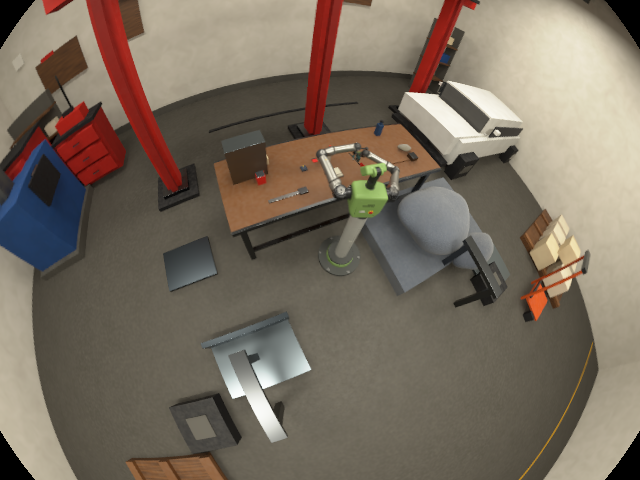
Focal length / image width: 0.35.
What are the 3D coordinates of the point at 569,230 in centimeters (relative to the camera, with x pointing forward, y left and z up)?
(338.9, -685.4, 26.1)

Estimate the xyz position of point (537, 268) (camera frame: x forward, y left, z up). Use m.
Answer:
(3.061, -4.494, -0.589)

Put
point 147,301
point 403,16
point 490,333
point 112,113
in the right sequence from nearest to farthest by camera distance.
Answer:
point 147,301
point 490,333
point 112,113
point 403,16

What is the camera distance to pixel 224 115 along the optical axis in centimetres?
394.2

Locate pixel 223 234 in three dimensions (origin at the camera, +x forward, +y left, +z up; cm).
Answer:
(279.1, 128.0, 7.3)

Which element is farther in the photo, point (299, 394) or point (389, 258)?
point (389, 258)

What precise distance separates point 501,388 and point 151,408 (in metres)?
4.962

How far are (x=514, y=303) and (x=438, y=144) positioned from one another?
318.0 centimetres

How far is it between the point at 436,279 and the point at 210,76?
615.8 cm

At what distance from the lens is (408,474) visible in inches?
62.40

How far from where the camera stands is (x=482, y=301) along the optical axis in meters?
2.739

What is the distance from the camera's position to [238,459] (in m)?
1.571

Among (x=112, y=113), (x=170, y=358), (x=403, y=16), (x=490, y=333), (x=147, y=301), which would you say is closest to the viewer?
(x=170, y=358)

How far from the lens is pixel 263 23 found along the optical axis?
318.9 cm

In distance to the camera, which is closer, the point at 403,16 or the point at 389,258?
the point at 389,258

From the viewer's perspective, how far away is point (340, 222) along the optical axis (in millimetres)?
3070

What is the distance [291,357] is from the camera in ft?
7.135

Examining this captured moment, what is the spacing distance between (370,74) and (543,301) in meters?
7.444

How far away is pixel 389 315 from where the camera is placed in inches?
101.27

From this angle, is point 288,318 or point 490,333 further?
point 490,333

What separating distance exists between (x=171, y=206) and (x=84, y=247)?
1.962m

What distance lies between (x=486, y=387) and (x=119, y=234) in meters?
6.104

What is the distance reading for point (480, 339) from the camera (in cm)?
250.0
